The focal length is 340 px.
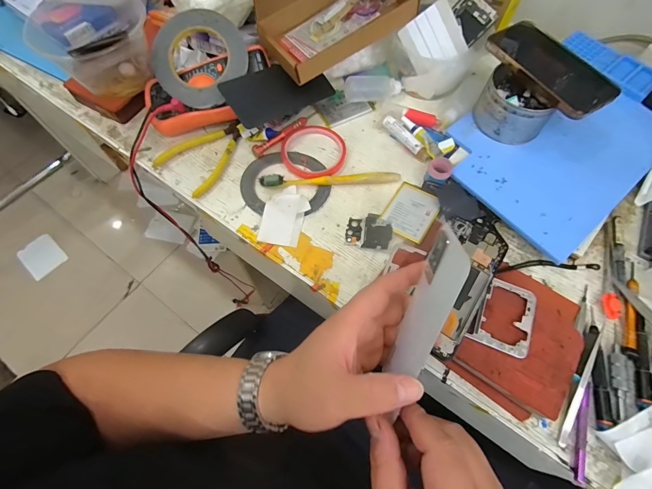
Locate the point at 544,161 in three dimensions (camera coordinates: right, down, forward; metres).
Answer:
(0.293, -0.111, 0.450)

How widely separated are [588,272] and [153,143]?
611mm

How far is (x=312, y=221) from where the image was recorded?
0.44 metres

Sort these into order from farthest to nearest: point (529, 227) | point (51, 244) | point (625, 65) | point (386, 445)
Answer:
point (51, 244) > point (625, 65) > point (529, 227) > point (386, 445)

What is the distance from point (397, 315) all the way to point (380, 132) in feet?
1.05

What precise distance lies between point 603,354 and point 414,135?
1.145 feet

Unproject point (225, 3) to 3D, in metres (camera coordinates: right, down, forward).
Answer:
(-0.139, -0.334, 0.464)

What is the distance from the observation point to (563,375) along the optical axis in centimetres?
32.6

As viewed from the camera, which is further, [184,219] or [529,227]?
[184,219]

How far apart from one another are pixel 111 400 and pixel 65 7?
0.61 m

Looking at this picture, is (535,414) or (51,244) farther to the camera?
(51,244)

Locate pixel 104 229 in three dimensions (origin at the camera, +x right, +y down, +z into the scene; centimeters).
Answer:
(-87.4, -5.9, 132.5)

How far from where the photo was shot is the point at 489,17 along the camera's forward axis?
479 mm

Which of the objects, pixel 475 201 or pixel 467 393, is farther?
pixel 475 201

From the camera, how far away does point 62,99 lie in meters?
0.53

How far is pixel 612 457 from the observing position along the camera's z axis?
0.33m

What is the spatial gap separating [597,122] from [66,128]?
61.95 inches

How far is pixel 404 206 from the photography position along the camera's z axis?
1.450 ft

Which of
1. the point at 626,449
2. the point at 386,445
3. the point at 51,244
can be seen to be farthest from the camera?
the point at 51,244

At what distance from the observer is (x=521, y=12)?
664 mm

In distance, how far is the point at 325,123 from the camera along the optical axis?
0.51m

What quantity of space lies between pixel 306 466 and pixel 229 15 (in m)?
0.57

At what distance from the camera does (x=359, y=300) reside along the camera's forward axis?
25.6 cm
